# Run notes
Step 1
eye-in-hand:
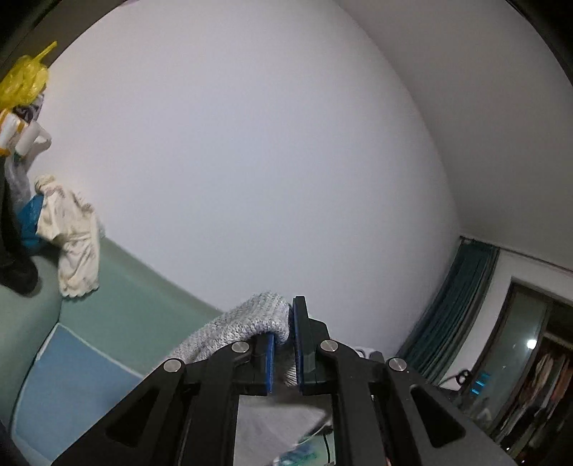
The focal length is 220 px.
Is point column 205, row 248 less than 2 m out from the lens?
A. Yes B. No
A. Yes
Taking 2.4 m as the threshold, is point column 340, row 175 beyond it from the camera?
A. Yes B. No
B. No
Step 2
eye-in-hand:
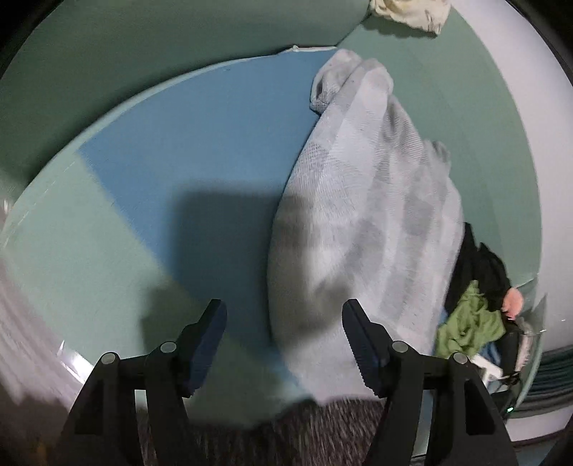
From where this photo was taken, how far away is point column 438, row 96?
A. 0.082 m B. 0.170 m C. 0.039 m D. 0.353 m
D. 0.353 m
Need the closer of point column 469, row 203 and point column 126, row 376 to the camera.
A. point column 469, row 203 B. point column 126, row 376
B. point column 126, row 376
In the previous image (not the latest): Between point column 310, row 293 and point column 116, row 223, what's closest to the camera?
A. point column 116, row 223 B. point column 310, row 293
A. point column 116, row 223
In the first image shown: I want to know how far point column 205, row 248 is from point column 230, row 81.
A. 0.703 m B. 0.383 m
A. 0.703 m
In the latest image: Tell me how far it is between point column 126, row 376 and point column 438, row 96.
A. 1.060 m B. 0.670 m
B. 0.670 m
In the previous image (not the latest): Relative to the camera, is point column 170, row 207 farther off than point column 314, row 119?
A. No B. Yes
A. No
